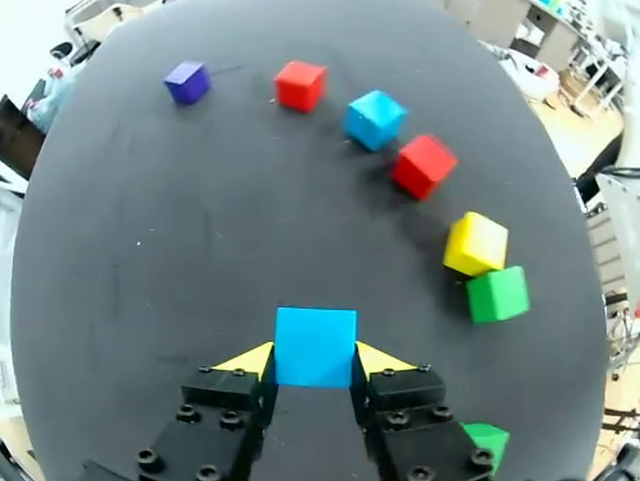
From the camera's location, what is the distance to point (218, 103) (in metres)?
0.215

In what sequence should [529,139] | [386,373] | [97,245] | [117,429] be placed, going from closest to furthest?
[386,373] → [117,429] → [97,245] → [529,139]

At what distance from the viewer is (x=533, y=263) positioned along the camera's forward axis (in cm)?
17.4

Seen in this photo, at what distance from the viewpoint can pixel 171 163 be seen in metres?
0.193

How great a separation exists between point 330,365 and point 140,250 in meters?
0.164

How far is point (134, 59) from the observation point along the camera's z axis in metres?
0.256

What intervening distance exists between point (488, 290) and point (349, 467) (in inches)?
5.72

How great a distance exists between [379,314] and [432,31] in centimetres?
39.1

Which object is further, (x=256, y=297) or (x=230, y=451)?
(x=256, y=297)

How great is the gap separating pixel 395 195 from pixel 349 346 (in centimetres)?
12.6

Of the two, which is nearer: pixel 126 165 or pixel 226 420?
pixel 226 420

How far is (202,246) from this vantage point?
0.172 metres

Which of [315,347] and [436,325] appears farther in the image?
[436,325]

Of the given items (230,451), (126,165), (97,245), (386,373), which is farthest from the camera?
(126,165)

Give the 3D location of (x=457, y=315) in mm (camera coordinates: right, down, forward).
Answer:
(94, 51, 161)

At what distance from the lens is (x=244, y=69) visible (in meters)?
0.232

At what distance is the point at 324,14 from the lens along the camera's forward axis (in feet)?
0.906

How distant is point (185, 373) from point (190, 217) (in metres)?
0.109

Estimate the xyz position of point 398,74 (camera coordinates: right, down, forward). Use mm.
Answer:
(83, -173, 233)

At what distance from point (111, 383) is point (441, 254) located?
26.5 cm

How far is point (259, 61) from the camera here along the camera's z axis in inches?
9.28

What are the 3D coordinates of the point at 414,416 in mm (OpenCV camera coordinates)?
(28, 51, 62)

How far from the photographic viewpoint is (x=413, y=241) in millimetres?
177
